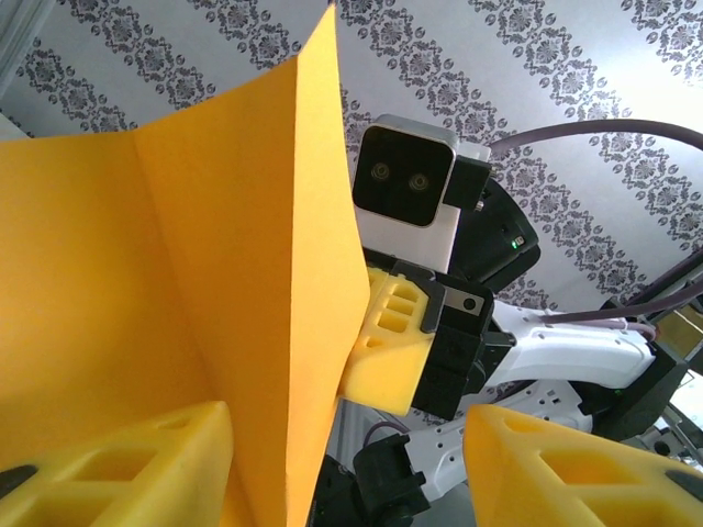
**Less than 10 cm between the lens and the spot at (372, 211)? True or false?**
False.

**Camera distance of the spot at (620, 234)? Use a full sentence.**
The photo places the spot at (620, 234) at a depth of 71.8 cm.

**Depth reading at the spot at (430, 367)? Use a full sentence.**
Looking through the camera, the spot at (430, 367) is about 21.1 cm away.

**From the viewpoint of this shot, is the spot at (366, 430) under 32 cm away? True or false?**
False.

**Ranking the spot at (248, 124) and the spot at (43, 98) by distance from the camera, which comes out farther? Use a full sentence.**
For the spot at (248, 124) versus the spot at (43, 98), the deeper object is the spot at (43, 98).

